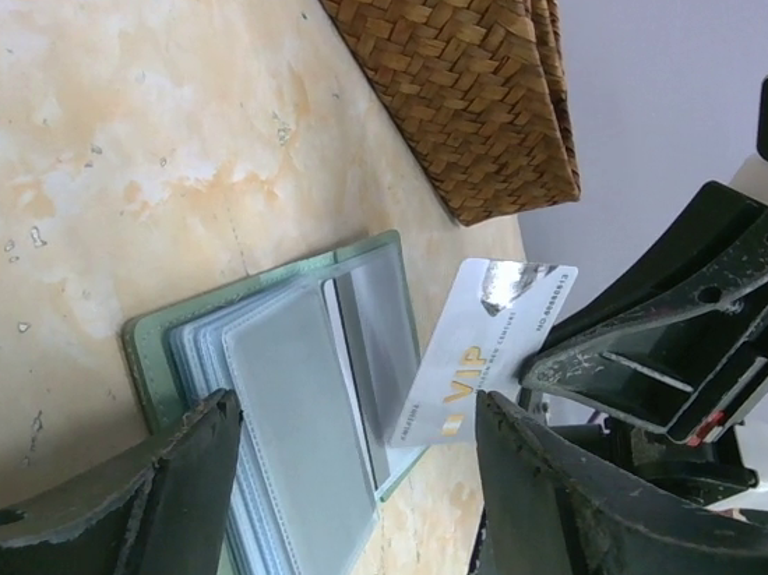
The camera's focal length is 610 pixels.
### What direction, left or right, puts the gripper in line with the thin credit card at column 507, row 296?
Right

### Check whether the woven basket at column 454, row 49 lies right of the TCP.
Yes

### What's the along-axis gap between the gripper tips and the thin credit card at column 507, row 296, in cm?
About 6.7 centimetres

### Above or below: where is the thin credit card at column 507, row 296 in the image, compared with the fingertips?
Above

